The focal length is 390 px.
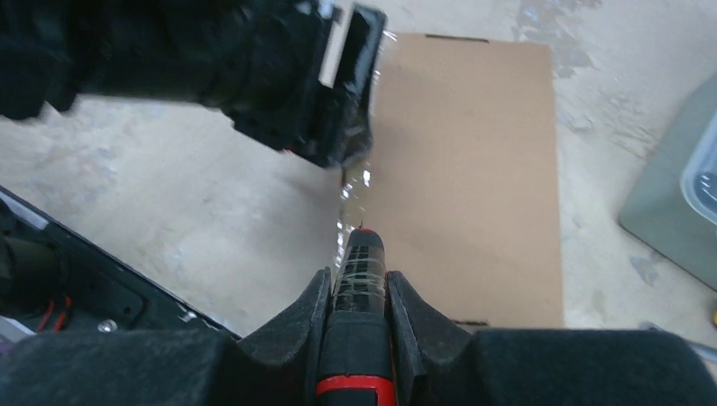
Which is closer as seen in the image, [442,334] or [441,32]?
[442,334]

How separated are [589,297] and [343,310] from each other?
0.344 m

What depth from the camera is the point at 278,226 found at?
38.3cm

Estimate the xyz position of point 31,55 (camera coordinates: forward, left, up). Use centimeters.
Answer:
(12.5, 10.4, 4.7)

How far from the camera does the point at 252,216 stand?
0.386 metres

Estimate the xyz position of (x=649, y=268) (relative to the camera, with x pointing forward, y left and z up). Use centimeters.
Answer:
(37.3, -28.5, -6.4)

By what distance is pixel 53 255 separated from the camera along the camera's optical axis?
35.3cm

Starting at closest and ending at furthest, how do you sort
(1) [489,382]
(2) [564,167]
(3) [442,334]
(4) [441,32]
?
(1) [489,382] → (3) [442,334] → (2) [564,167] → (4) [441,32]

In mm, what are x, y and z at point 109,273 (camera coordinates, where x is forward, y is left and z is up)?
(367, 232, -66)

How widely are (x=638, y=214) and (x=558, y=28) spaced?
233 mm

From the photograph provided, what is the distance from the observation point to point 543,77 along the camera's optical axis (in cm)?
35.4

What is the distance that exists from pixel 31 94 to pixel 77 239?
29.8 cm

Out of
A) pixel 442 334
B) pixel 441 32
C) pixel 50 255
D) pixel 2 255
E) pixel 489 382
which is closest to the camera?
pixel 489 382

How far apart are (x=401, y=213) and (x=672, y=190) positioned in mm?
209

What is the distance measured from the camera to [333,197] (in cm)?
39.1

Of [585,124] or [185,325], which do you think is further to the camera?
[585,124]

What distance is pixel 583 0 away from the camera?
0.454 metres

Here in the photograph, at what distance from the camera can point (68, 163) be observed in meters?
0.398

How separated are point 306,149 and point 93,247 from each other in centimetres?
26.8

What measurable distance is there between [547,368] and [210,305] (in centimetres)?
37.4

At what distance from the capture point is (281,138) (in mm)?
246

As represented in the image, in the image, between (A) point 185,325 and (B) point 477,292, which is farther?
(A) point 185,325

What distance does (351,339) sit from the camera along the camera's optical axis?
10.1 centimetres
